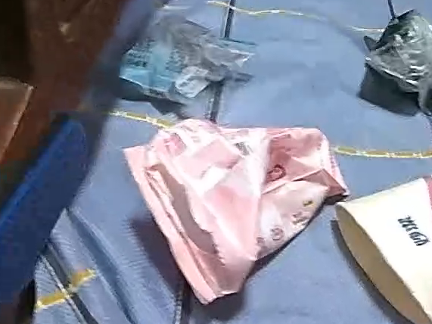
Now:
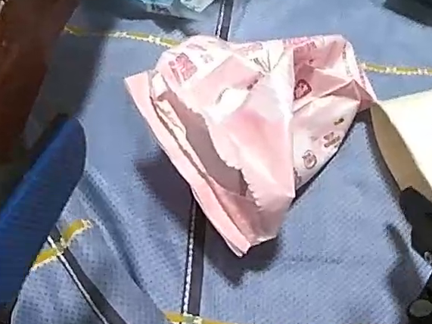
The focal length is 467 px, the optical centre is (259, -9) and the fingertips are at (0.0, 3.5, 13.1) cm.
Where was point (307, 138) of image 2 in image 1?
[278, 214]
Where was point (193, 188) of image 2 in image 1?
[171, 245]
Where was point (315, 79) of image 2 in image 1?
[290, 166]
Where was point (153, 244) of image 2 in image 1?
[147, 292]
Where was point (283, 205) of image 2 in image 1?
[245, 266]
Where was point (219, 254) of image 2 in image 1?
[202, 305]
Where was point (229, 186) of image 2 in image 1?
[202, 246]
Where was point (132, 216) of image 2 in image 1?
[129, 269]
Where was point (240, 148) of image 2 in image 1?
[214, 216]
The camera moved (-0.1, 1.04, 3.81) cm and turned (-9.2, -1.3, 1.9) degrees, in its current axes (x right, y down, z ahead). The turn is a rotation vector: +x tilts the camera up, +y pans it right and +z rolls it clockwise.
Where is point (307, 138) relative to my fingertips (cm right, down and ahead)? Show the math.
In image 1: (278, 214)
Lens distortion: too large to triangulate
Depth ≈ 21.6 cm
Right of the camera ≈ 2.3 cm
Down from the camera ≈ 7.0 cm
Offset = (right, down, depth) - fingertips = (2.3, 7.0, 21.6) - (0.0, 3.5, 13.1) = (2.3, 3.5, 8.5) cm
Between the fingers? no
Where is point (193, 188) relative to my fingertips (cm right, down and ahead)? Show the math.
In image 1: (171, 245)
Lens distortion: too large to triangulate
Depth ≈ 16.1 cm
Right of the camera ≈ -2.4 cm
Down from the camera ≈ 7.3 cm
Offset = (right, down, depth) - fingertips = (-2.4, 7.3, 16.1) - (0.0, 3.5, 13.1) = (-2.4, 3.8, 3.0) cm
Between the fingers? no
